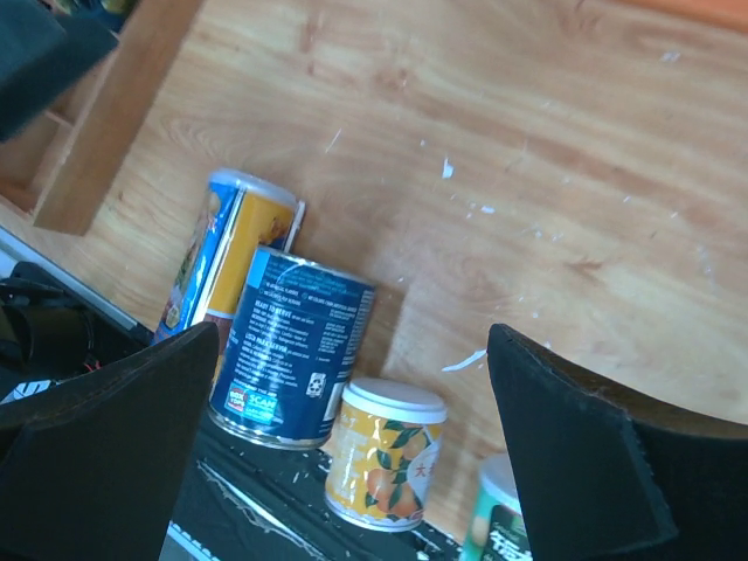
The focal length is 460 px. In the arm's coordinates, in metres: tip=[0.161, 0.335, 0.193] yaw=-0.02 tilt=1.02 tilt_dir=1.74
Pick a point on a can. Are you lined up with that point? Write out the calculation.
Can: at (388, 438)
Going straight down, the gripper lands at: (436, 335)
Offset right in the picture ≈ -0.019 m
Offset up in the picture ≈ -0.058 m
Picture right, in the arm's axes = (cos(yaw), sin(yaw)) = (cos(-0.02), sin(-0.02)) = (1.000, -0.020)
Picture up, in the arm's axes = (-sin(yaw), cos(yaw)) = (0.020, 1.000)
Move = offset right × picture right + offset up × picture up = -0.019 × (1.000, -0.020) + (-0.058) × (0.020, 1.000) = (-0.020, -0.058) m
Target = tip + move = (0.161, 0.335) + (-0.020, -0.058) = (0.141, 0.277) m
Distance to move = √((-0.020)² + (-0.058)²) = 0.061 m
Lined up (within 0.02 m)? 0.061 ≥ 0.02, so no
